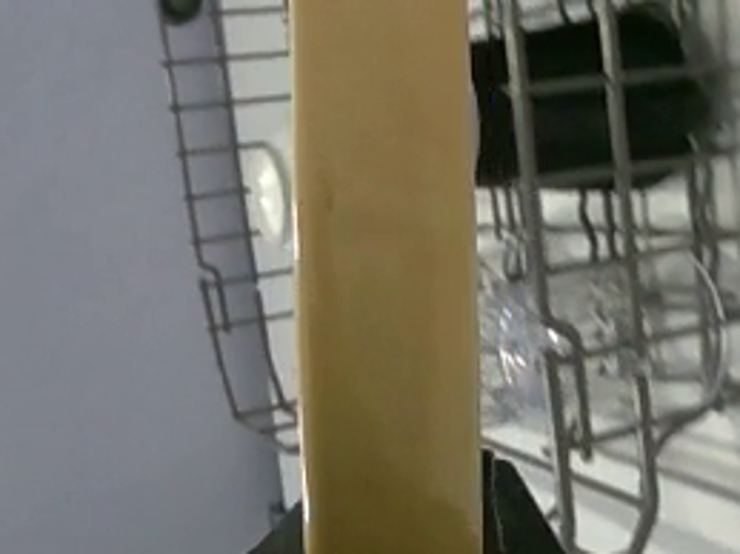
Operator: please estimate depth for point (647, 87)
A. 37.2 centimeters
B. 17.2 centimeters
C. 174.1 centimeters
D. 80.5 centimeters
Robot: A
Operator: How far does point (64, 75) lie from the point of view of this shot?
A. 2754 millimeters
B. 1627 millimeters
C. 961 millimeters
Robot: C
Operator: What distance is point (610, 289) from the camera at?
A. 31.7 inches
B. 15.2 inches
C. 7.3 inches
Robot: B
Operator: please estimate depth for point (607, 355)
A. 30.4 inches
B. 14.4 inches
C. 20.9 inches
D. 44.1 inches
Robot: B
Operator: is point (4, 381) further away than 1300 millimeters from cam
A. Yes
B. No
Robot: B
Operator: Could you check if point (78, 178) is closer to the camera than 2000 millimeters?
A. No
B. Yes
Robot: B
